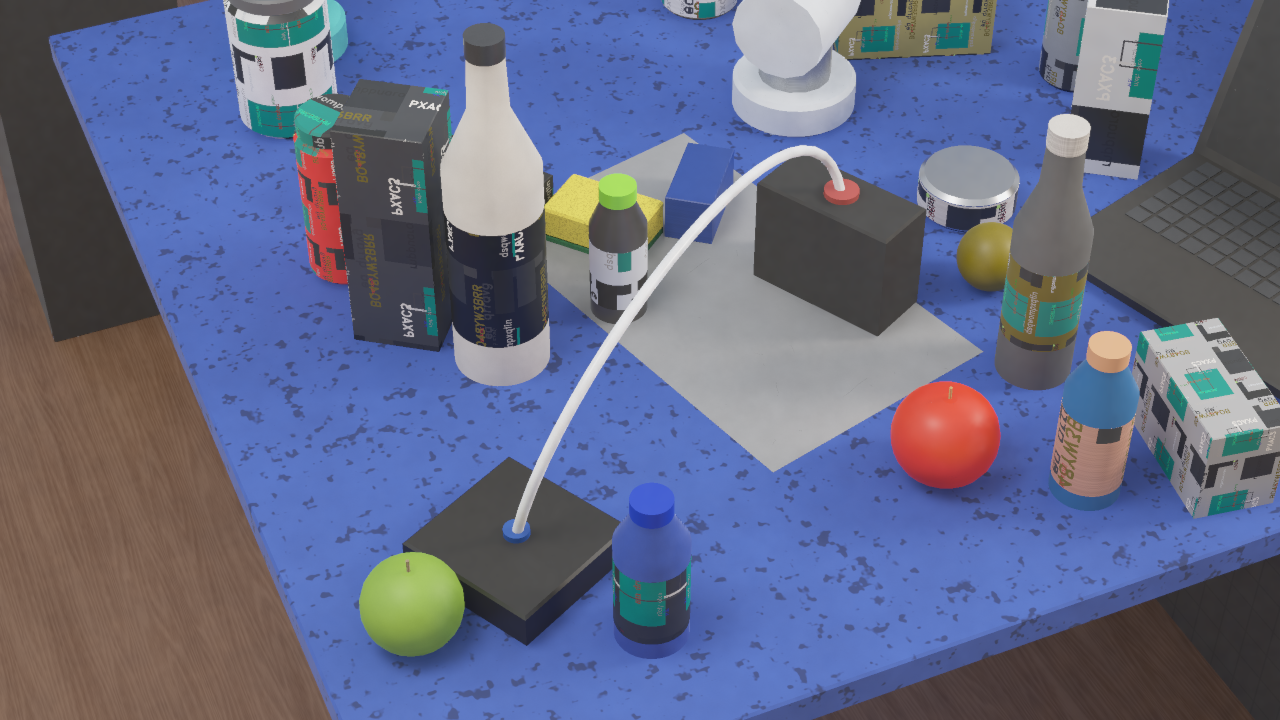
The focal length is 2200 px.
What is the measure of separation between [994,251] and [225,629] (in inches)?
49.99

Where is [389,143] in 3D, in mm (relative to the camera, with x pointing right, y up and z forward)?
(-185, 160, 1625)

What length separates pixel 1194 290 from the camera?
1792 mm

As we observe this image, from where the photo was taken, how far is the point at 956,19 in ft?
6.70

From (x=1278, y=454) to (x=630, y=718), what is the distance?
0.51 meters

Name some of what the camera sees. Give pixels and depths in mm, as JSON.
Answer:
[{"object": "ball", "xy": [985, 255], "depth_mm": 1772}, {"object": "bottle", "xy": [495, 226], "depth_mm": 1620}]

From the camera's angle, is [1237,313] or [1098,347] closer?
[1098,347]

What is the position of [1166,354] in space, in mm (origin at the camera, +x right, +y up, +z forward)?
(390, 4, 1629)

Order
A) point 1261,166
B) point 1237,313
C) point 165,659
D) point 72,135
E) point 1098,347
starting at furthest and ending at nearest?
point 72,135 → point 165,659 → point 1261,166 → point 1237,313 → point 1098,347

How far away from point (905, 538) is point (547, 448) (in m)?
0.28

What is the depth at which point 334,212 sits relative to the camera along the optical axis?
5.779ft

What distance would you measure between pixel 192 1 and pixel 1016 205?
85.85 inches

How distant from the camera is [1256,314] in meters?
1.77

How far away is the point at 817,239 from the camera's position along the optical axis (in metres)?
1.75

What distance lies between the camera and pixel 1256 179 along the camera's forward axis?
189.6 centimetres

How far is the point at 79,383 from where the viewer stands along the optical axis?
9.870 ft

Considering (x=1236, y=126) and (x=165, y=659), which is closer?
(x=1236, y=126)

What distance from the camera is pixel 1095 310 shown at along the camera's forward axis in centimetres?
179.2
